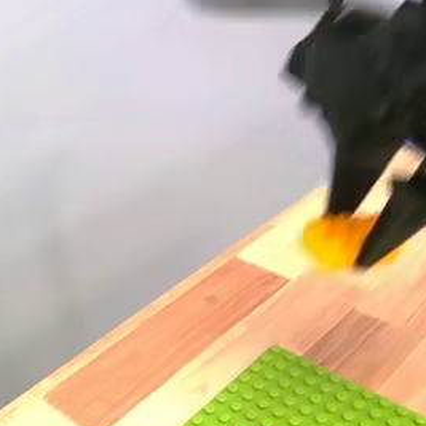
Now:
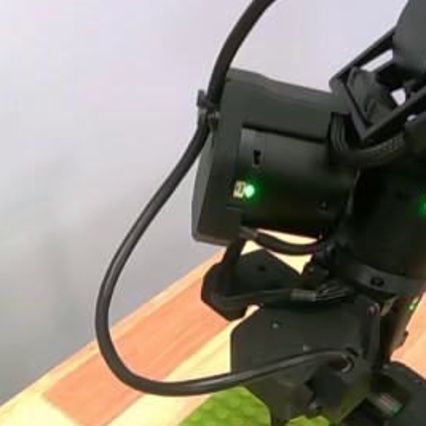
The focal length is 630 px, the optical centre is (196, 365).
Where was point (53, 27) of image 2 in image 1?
[55, 29]
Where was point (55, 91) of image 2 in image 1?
[56, 93]
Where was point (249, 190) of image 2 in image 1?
moved
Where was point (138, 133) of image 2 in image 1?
[139, 134]
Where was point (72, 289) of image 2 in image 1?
[73, 290]
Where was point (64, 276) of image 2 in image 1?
[65, 278]
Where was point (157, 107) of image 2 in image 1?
[158, 109]
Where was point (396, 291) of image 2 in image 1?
moved
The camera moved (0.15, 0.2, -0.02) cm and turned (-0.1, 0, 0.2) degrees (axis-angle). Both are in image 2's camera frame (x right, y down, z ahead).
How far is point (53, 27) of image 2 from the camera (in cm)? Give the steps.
Same point in image 1: (55, 29)
Lens distortion: small
Without the rotation = (55, 29) rotated by (0.1, 0, -0.2) degrees = (54, 28)
Disparity in x = 54 − 53 = 1 px, too small to triangulate
Estimated depth ≈ 101.7 cm
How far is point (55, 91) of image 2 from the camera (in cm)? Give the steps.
Same point in image 1: (56, 93)
Lens distortion: small
Without the rotation = (56, 93) rotated by (0.1, 0, -0.2) degrees = (55, 92)
Disparity in y = 92 − 91 = 1 px, too small to triangulate
Estimated depth ≈ 106.9 cm
